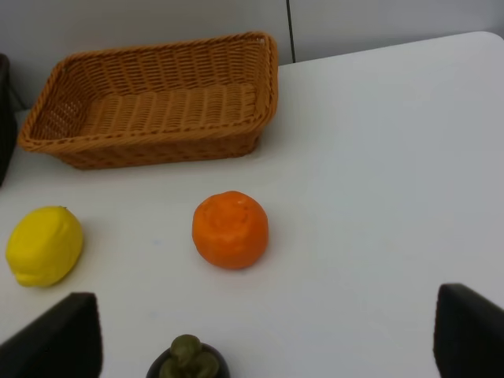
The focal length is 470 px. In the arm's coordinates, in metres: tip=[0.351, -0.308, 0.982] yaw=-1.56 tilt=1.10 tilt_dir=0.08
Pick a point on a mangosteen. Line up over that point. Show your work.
Mangosteen: at (189, 361)
Where the gripper would land: below the image
Offset right in the image ≈ -0.079 m
Offset up in the image ≈ 0.071 m
Image right, in the arm's axes = (cos(yaw), sin(yaw)) = (cos(-1.56), sin(-1.56)) = (0.011, -1.000)
Image up, in the arm's axes = (-sin(yaw), cos(yaw)) = (1.000, 0.011)
Move = offset right × image right + offset up × image up = -0.079 × (0.011, -1.000) + 0.071 × (1.000, 0.011) = (0.070, 0.080) m
Goal = tip + move = (0.351, -0.308) + (0.070, 0.080) = (0.421, -0.228) m
Distance to move = √(0.070² + 0.080²) = 0.106 m
Lined up before moving (within 0.02 m)? 0.106 ≥ 0.02, so no
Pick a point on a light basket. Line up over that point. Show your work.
Light basket: at (150, 146)
Where the gripper would land: below the image
Offset right in the image ≈ -0.146 m
Offset up in the image ≈ 0.315 m
Image right, in the arm's axes = (cos(yaw), sin(yaw)) = (cos(-1.56), sin(-1.56)) = (0.011, -1.000)
Image up, in the arm's axes = (-sin(yaw), cos(yaw)) = (1.000, 0.011)
Move = offset right × image right + offset up × image up = -0.146 × (0.011, -1.000) + 0.315 × (1.000, 0.011) = (0.313, 0.149) m
Goal = tip + move = (0.351, -0.308) + (0.313, 0.149) = (0.664, -0.159) m
Distance to move = √(0.313² + 0.149²) = 0.347 m
Lined up before moving (within 0.02 m)? 0.347 ≥ 0.02, so no
